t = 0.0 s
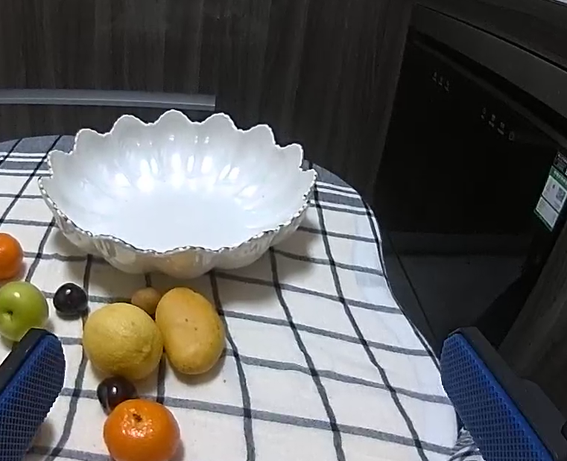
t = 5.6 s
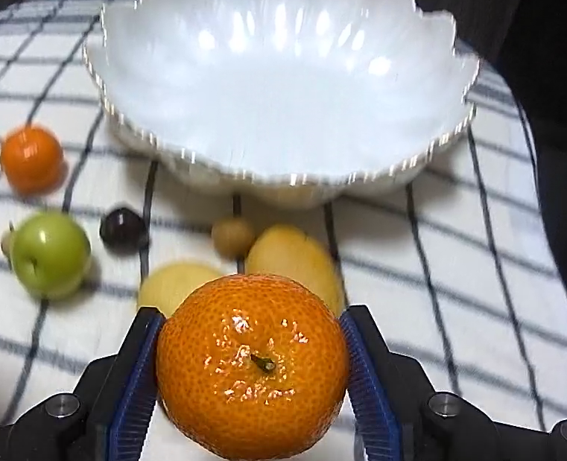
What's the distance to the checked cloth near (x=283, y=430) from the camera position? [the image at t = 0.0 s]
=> ~30.5 cm
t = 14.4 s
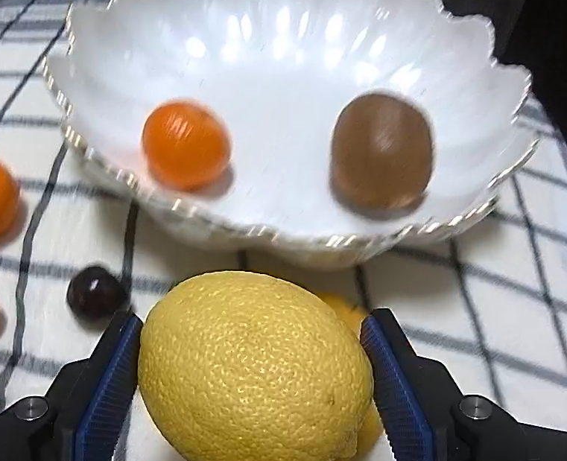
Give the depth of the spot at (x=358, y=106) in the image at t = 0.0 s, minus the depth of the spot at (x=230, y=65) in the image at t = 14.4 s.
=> 71.8 cm
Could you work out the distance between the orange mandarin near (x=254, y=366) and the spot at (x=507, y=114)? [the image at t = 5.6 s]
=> ~38.9 cm
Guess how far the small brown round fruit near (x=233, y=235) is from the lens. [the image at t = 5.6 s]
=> ~26.7 cm
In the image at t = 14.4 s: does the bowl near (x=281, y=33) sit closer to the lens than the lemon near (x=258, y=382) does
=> No
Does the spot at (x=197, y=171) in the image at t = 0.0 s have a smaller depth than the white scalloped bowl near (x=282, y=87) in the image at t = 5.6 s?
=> No
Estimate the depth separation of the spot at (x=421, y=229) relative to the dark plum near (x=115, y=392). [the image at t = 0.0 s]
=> ~59.6 cm
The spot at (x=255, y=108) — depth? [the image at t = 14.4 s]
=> ~29.6 cm
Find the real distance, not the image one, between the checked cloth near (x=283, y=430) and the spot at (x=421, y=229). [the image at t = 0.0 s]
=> ~65.0 cm
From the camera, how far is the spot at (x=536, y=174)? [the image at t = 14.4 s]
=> ~30.2 cm
